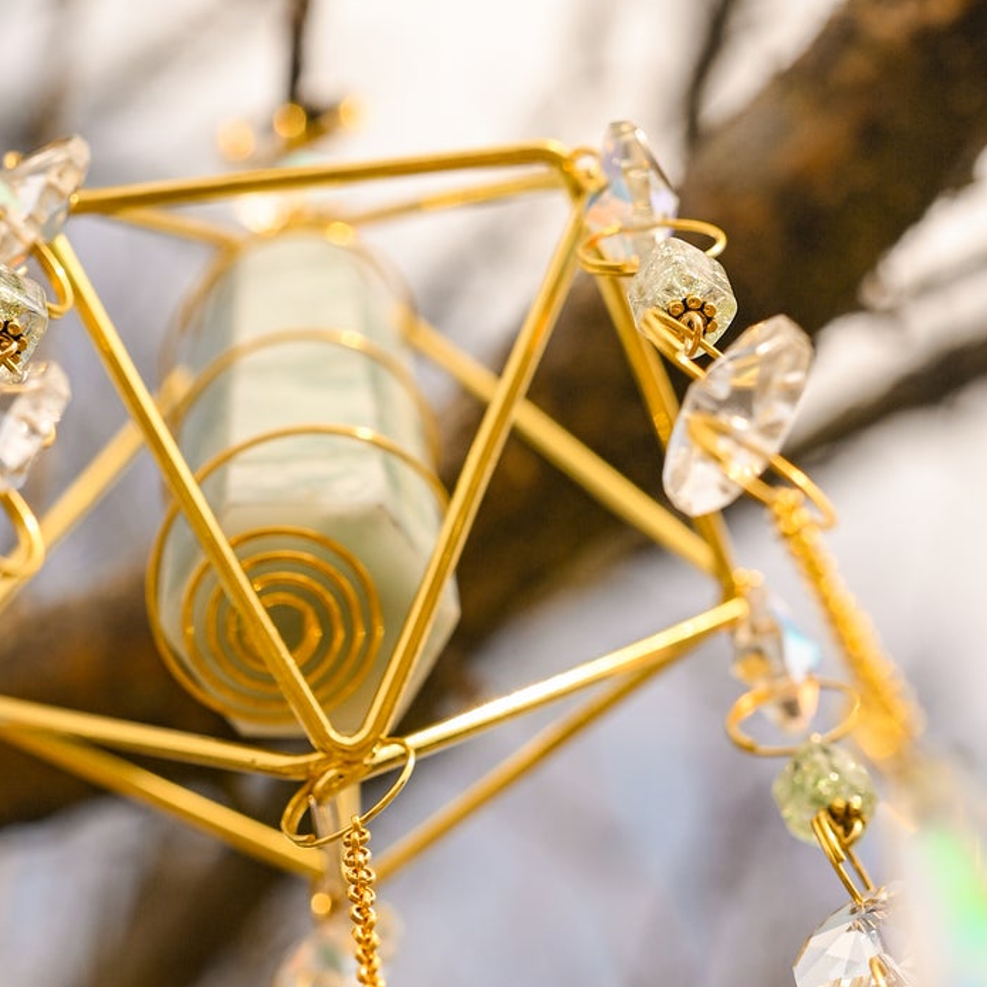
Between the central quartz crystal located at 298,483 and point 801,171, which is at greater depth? point 801,171
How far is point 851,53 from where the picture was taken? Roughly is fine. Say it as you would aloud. two hundred thirty-eight millimetres
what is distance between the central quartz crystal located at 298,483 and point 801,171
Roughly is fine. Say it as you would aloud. eighty-eight millimetres
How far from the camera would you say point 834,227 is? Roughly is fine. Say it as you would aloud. two hundred forty-one millimetres
